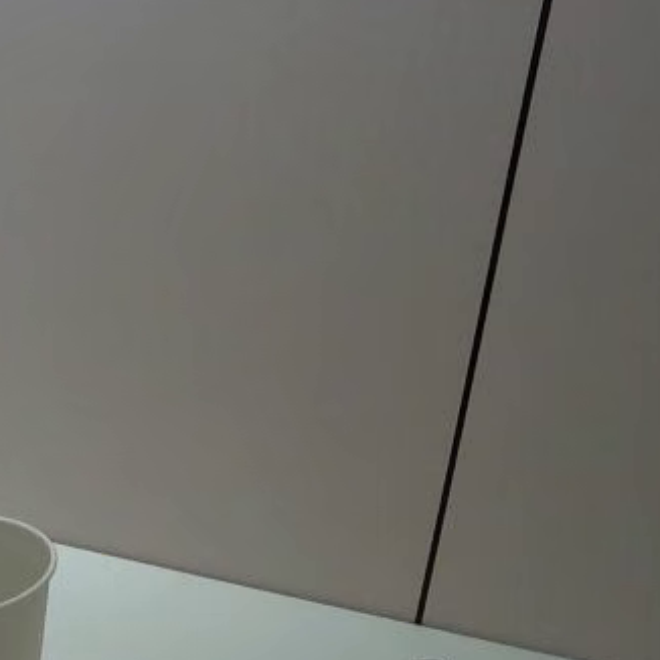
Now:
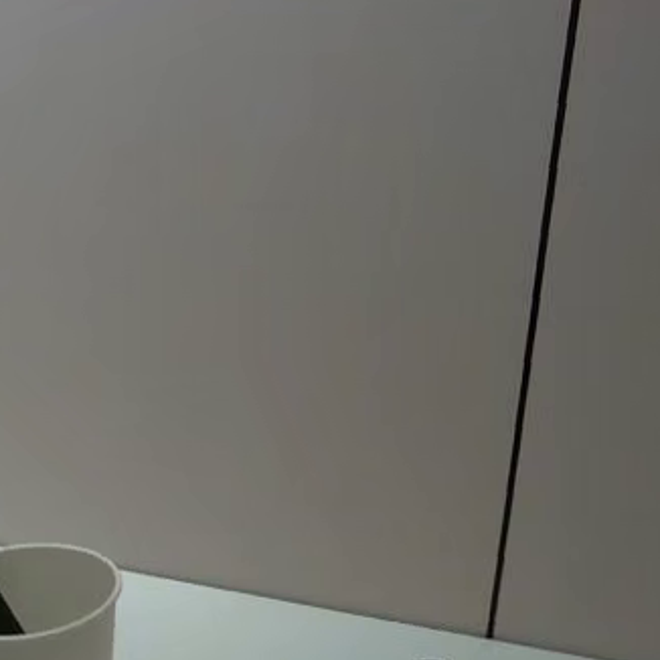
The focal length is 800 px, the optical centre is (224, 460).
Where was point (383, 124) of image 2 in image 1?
[347, 98]
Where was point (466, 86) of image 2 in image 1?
[434, 65]
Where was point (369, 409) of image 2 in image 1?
[314, 391]
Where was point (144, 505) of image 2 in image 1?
[76, 477]
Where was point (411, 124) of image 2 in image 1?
[376, 100]
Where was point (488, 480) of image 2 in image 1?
[428, 468]
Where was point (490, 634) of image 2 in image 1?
[419, 620]
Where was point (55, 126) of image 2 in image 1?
[0, 70]
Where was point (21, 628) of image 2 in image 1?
out of view
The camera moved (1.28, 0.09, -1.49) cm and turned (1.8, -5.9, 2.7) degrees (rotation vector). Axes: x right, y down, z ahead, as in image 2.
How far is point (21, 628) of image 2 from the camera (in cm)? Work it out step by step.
Same point in image 1: out of view, so can't triangulate
Depth ≈ 38.4 cm
